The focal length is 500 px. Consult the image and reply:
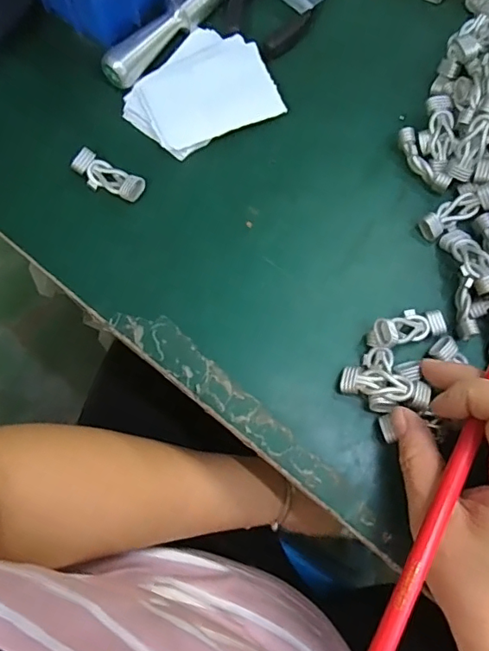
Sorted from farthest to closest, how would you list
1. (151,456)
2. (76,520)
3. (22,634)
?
(151,456) > (76,520) > (22,634)

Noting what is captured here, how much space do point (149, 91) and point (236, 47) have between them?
0.062 m

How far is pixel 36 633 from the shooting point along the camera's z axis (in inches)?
6.40

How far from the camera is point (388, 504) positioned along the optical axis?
26.5 cm

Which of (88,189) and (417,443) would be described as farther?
(88,189)

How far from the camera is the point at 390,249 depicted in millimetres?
303

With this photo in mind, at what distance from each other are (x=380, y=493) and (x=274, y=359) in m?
0.091

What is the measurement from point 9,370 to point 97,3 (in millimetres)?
864

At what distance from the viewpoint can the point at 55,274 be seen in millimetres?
296

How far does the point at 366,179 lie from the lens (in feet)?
1.026

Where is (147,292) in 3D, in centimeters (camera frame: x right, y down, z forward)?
(-5.7, -1.9, 29.4)

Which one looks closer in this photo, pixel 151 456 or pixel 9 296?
pixel 151 456

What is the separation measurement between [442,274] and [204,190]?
151mm

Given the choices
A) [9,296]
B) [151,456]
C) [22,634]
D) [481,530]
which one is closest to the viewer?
[22,634]

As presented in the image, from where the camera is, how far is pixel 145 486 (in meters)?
0.296

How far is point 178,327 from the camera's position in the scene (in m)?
0.289

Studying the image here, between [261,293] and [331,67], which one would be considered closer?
[261,293]

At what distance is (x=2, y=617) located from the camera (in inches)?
6.31

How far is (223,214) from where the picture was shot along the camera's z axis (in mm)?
304

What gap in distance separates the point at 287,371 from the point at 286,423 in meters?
0.029

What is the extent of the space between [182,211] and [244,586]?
0.793 feet

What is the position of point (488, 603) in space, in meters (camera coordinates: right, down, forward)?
(0.098, 0.111, 0.202)

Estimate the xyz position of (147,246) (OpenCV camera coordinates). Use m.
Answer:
(-0.058, -0.047, 0.299)
